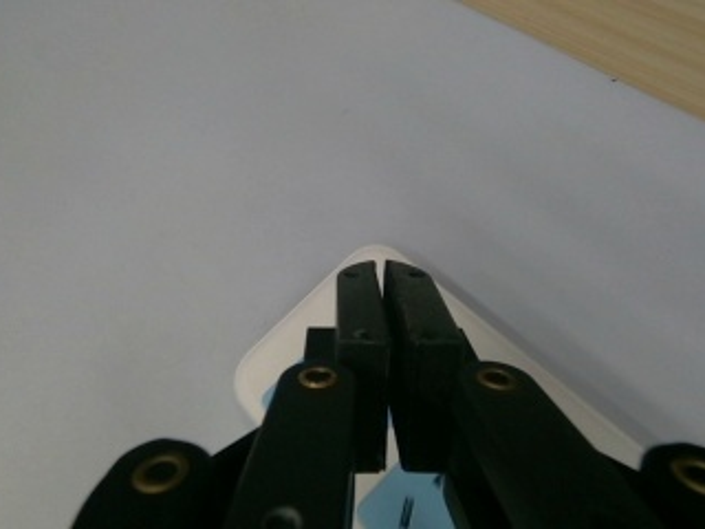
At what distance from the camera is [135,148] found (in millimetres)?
243

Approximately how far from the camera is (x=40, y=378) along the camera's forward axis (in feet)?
0.637

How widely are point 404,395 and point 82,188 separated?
0.736 feet

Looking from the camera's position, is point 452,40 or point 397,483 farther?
point 452,40

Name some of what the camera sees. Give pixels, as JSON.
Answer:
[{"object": "tan band", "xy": [655, 56]}]

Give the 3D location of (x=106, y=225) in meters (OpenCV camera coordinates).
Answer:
(-0.118, -0.018, 0.223)

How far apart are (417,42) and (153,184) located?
14.8cm

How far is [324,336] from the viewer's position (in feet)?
0.290

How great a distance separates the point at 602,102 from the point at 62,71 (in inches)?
11.65

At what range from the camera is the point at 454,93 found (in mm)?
221

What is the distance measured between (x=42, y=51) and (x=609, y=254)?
34.0cm

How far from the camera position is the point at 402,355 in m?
0.079

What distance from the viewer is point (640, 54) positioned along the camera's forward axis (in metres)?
0.240

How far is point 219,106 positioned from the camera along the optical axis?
24.4 cm

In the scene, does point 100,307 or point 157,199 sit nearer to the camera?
point 100,307

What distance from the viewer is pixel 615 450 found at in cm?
10.6

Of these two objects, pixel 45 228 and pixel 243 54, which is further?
pixel 243 54

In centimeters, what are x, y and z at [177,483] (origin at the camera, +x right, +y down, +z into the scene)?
(-2.0, 2.5, 5.4)
